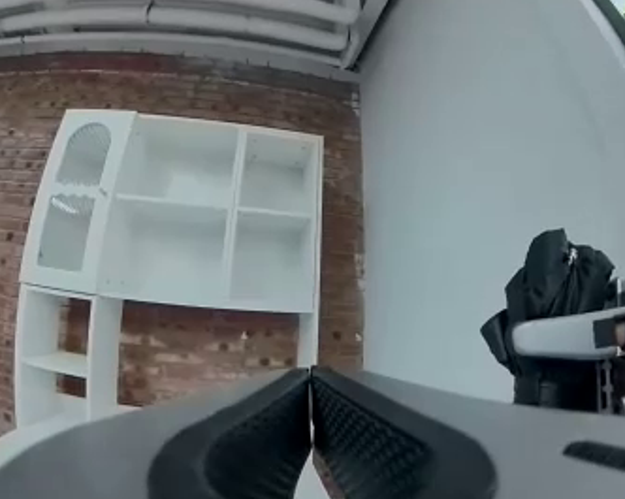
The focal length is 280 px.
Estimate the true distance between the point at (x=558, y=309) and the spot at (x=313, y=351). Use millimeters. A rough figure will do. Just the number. 810
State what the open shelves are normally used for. Storing or displaying items
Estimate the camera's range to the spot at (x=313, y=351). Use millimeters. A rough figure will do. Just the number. 915
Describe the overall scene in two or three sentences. The view looks up at a tall white piece of furniture standing against a brick wall, with a plain pale wall to the right and white pipes overhead. A dark, bulky object is at the right side, next to a light-coloured curved part. The black textured fingers of a gripper meet at the bottom of the view.
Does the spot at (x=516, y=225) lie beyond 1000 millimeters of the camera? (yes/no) No.
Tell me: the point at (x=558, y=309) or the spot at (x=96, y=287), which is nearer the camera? point at (x=558, y=309)
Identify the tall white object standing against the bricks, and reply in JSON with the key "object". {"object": "shelving cabinet"}
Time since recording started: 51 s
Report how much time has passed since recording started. 51 seconds
